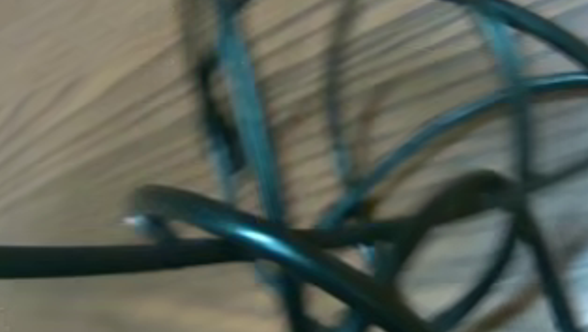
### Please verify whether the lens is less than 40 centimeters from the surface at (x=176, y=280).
Yes.

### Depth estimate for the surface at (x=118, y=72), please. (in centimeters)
It's about 31.0 centimeters away.

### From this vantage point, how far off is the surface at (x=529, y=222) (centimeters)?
Somewhere near 18.1 centimeters.

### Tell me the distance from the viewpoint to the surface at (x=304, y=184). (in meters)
It's roughly 0.228 meters from the lens.

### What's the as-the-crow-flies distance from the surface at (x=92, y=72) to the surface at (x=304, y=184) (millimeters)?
approx 158 millimeters

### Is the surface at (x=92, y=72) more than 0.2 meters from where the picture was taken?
Yes.

